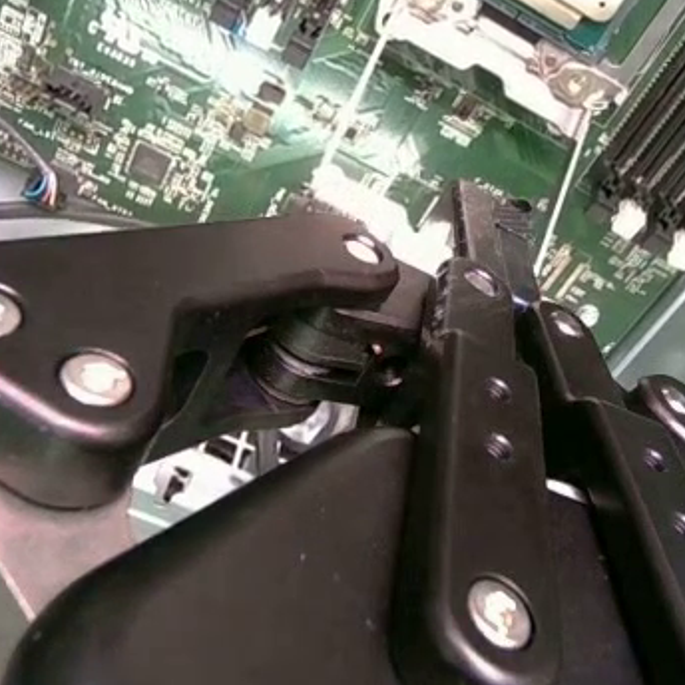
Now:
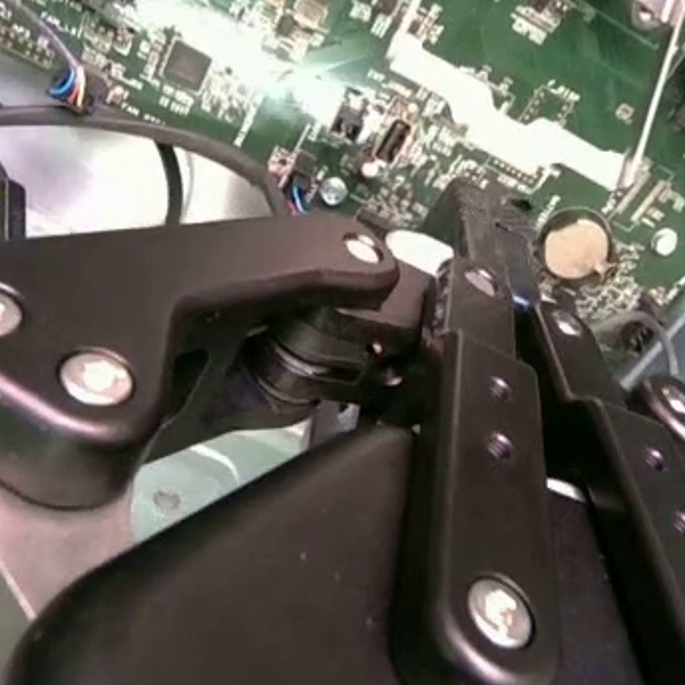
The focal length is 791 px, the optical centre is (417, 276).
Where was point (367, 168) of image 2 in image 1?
hidden
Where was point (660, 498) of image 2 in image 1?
on the gripper
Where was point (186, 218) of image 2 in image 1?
hidden
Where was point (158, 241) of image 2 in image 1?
on the gripper
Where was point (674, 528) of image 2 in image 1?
on the gripper
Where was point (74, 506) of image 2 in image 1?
on the gripper
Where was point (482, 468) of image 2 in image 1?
on the gripper
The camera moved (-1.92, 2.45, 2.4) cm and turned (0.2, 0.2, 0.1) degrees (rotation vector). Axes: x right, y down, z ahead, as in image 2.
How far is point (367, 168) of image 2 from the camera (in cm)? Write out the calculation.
Match in image 1: hidden, so can't triangulate
Depth ≈ 21.8 cm
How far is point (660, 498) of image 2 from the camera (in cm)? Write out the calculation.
Match in image 1: it moves with the camera, so can't triangulate
Depth ≈ 8.9 cm
